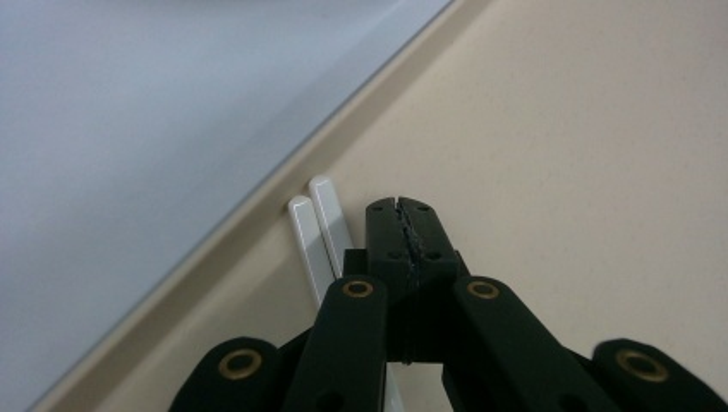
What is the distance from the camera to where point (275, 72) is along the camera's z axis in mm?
137

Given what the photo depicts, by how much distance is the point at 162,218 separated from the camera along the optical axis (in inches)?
4.58

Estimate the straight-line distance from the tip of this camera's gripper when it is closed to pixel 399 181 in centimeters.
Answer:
2.0

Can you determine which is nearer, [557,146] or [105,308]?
[105,308]

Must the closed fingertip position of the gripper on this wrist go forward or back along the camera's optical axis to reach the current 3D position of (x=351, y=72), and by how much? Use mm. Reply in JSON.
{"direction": "forward", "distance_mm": 26}

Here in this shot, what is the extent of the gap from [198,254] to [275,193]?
0.090 feet

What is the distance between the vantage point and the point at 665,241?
0.425ft

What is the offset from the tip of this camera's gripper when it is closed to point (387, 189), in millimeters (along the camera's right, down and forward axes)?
(-2, -13, 10)

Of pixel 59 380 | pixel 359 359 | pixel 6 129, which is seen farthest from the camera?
pixel 6 129

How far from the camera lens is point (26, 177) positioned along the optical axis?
4.56 inches

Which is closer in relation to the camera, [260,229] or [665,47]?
[260,229]

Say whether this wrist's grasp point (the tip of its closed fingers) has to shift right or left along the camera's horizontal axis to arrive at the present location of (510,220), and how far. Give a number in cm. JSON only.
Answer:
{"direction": "right", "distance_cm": 4.0}

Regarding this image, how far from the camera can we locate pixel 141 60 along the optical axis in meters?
0.132

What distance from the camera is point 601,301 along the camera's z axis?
4.75 inches

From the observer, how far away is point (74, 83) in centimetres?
12.7

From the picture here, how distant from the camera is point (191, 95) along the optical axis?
13.0cm

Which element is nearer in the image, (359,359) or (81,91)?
(359,359)

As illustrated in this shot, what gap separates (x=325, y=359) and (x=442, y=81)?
115 mm

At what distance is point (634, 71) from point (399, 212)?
0.129 metres

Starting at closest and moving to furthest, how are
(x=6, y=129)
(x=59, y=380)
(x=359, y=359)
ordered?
(x=359, y=359)
(x=59, y=380)
(x=6, y=129)

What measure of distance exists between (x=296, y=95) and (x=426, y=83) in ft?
0.158

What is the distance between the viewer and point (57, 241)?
111 mm

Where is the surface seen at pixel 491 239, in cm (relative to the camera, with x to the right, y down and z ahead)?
(4.2, 1.1, 12.3)

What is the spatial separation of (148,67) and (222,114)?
0.032m

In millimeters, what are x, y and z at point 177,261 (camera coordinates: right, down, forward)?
(-56, 17, 112)

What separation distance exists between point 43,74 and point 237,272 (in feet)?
0.321

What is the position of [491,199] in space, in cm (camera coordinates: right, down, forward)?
(4.4, -0.2, 12.7)
